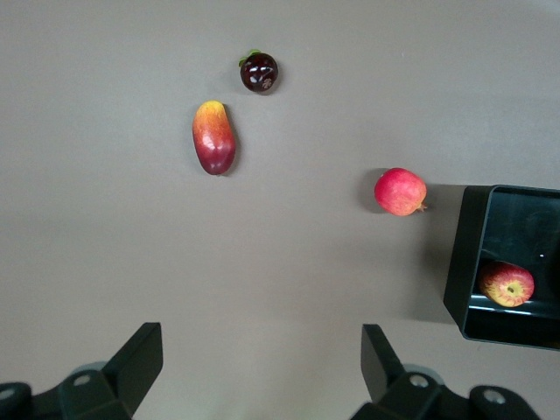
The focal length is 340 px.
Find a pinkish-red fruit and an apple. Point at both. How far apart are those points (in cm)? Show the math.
Pinkish-red fruit: at (399, 192), depth ≈ 52.3 cm
Apple: at (506, 283), depth ≈ 53.7 cm
Offset across the image ≈ 22.9 cm
Depth offset = 53.7 - 52.3 = 1.4 cm
Total distance = √(offset across the image² + depth offset²) = √(22.9² + 1.4²) = 22.9 cm
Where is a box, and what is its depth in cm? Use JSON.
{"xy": [508, 222], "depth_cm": 58.4}
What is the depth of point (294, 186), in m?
0.605
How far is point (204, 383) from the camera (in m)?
0.688
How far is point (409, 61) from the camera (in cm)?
55.5
